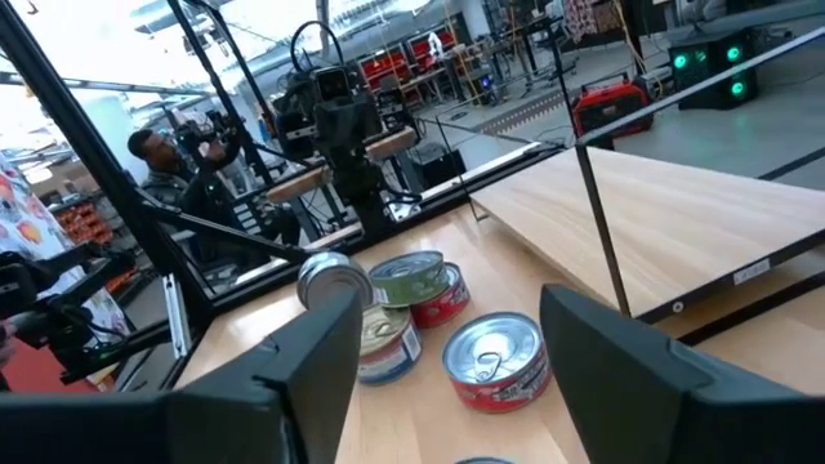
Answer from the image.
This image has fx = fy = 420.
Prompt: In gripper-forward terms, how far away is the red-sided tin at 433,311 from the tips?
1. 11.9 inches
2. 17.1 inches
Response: 1

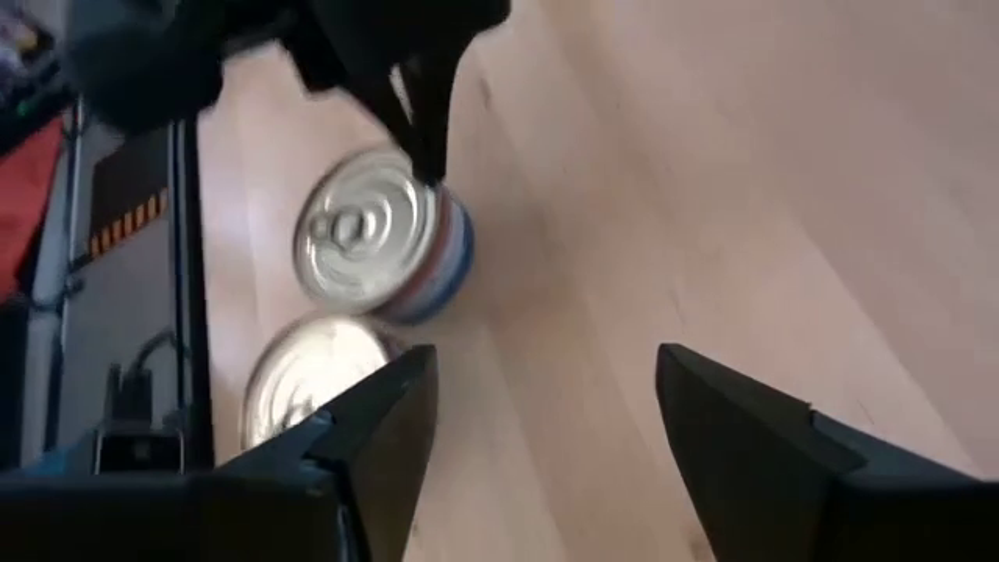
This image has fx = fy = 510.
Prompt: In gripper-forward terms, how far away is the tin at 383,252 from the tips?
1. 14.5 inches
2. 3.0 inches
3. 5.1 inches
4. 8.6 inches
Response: 3

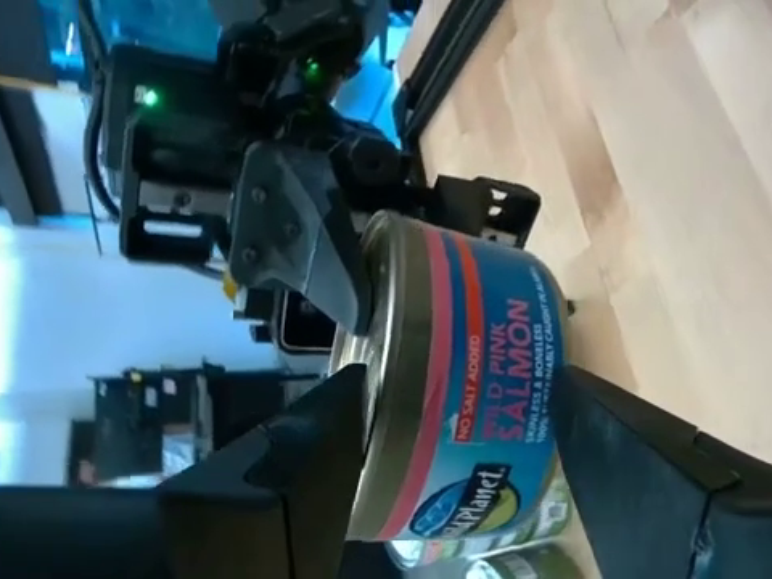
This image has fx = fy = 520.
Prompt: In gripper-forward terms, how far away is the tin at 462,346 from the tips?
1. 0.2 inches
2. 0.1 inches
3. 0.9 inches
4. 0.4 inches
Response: 3

